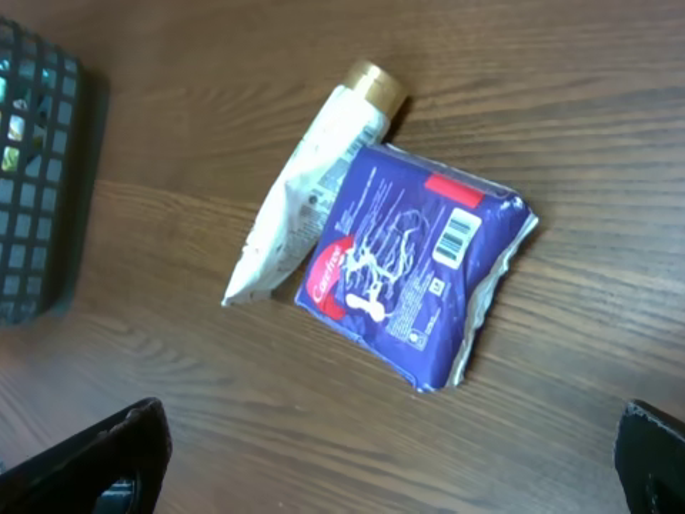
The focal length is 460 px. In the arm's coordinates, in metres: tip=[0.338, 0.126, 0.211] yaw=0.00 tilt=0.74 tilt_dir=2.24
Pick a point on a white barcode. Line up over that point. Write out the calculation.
White barcode: at (461, 226)
Where the gripper would land: (568, 352)
Gap right in the picture ≈ -0.047 m
Gap up in the picture ≈ 0.074 m
Picture right, in the arm's axes = (cos(yaw), sin(yaw)) = (cos(0.00), sin(0.00)) = (1.000, 0.000)
Picture up, in the arm's axes = (-sin(yaw), cos(yaw)) = (0.000, 1.000)
Move = gap right · picture right + gap up · picture up = -0.047 · (1.000, 0.000) + 0.074 · (0.000, 1.000) = (-0.047, 0.074) m
Goal = tip + move = (0.338, 0.126) + (-0.047, 0.074) = (0.291, 0.200) m
Distance to move = √((-0.047)² + 0.074²) = 0.088 m
Lined up before moving (within 0.02 m)? 0.088 ≥ 0.02, so no
